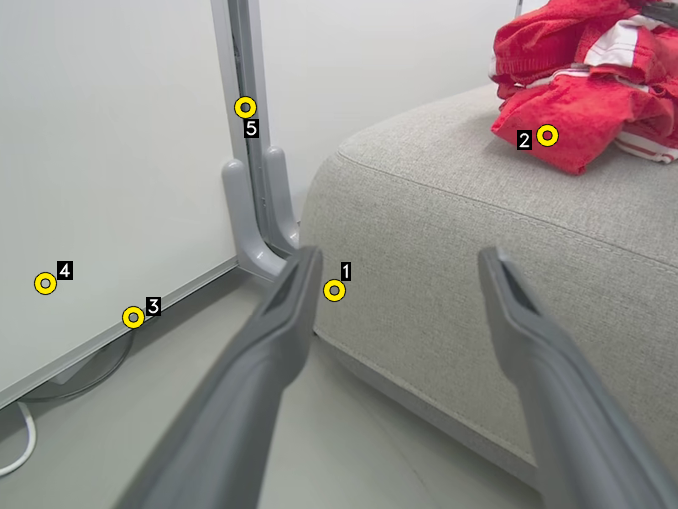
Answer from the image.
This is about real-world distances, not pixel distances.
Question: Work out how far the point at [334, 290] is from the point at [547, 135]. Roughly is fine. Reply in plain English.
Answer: The vector from the point at [334, 290] to the point at [547, 135] has a length of 10 inches.

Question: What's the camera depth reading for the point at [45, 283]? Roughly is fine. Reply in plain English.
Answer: The point at [45, 283] has a depth from the camera of 20 inches.

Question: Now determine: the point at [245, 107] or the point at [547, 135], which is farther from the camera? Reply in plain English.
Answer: Of the point at [245, 107] and the point at [547, 135], the more remote from the camera is the point at [245, 107].

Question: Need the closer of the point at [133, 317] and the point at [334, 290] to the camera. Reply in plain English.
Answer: Depth-wise, of the point at [133, 317] and the point at [334, 290], the nearer is the point at [334, 290].

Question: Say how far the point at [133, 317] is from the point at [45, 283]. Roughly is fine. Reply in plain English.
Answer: From the point at [133, 317] to the point at [45, 283] it is 5 inches.

